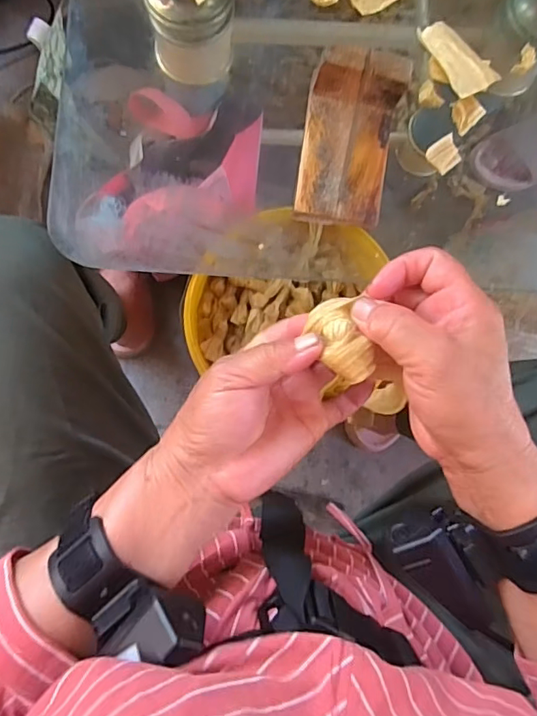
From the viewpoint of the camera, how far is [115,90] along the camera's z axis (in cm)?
71.4

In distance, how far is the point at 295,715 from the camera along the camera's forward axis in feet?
0.793

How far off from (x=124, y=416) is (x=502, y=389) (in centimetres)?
26.6

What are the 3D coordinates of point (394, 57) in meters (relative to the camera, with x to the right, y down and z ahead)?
(0.084, -0.201, 0.323)

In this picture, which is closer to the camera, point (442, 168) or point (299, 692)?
point (299, 692)

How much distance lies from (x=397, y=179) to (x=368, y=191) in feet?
1.715

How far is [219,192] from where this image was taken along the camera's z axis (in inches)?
22.12

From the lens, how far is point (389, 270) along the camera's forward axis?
10.75 inches

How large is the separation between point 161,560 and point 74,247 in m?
0.216

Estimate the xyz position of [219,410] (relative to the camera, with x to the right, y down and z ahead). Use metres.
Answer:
(-0.026, 0.027, 0.274)

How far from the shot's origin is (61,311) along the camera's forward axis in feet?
1.172

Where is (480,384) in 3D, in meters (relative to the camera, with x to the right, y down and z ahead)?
(0.101, 0.012, 0.246)

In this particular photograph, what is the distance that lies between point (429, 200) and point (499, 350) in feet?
2.137

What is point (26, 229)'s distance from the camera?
365 mm

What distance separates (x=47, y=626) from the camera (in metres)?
0.271

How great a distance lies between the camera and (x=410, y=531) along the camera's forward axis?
0.934 ft

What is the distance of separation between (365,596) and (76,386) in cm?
23.9

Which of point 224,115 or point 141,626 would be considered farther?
point 224,115

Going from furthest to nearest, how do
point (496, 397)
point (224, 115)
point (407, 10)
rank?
point (407, 10) → point (224, 115) → point (496, 397)

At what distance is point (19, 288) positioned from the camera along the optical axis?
343 mm

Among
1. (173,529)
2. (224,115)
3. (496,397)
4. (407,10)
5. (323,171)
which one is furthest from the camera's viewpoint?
(407,10)

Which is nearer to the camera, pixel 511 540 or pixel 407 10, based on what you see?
pixel 511 540

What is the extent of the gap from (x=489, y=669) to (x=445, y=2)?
1004 mm
